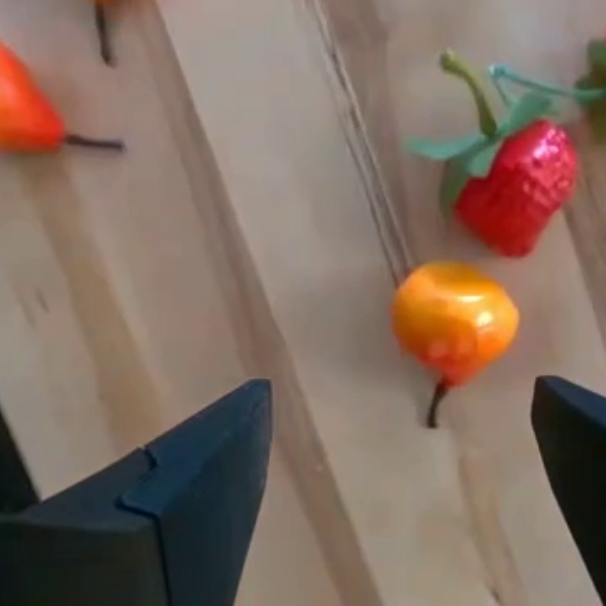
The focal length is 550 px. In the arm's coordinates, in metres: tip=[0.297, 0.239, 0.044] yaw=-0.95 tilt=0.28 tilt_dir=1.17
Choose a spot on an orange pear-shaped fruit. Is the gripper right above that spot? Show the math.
Orange pear-shaped fruit: at (453, 312)
Going straight down, the gripper lands at: (419, 366)
Gap right in the picture: about 0.008 m
Gap up in the picture: about 0.014 m
Picture right, in the arm's axes = (cos(yaw), sin(yaw)) = (cos(-0.95), sin(-0.95)) = (0.582, -0.813)
Picture up, in the arm's axes = (-sin(yaw), cos(yaw)) = (0.813, 0.582)
Move = gap right * picture right + gap up * picture up = 0.008 * (0.582, -0.813) + 0.014 * (0.813, 0.582) = (0.016, 0.002) m
Target = tip + move = (0.297, 0.239) + (0.016, 0.002) = (0.313, 0.241) m
Length of the move = sqrt(0.016^2 + 0.002^2) = 0.016 m
Lined up (within 0.02 m)? 0.016 < 0.02, so yes
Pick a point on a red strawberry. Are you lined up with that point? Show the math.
Red strawberry: at (512, 165)
Going straight down, the gripper lands at: (419, 366)
Gap right in the picture: about 0.020 m
Gap up in the picture: about 0.047 m
Picture right, in the arm's axes = (cos(yaw), sin(yaw)) = (cos(-0.95), sin(-0.95)) = (0.582, -0.813)
Picture up, in the arm's axes = (-sin(yaw), cos(yaw)) = (0.813, 0.582)
Move = gap right * picture right + gap up * picture up = 0.020 * (0.582, -0.813) + 0.047 * (0.813, 0.582) = (0.050, 0.011) m
Target = tip + move = (0.297, 0.239) + (0.050, 0.011) = (0.347, 0.250) m
Length of the move = sqrt(0.050^2 + 0.011^2) = 0.051 m
Lined up (within 0.02 m)? 0.051 >= 0.02, so no
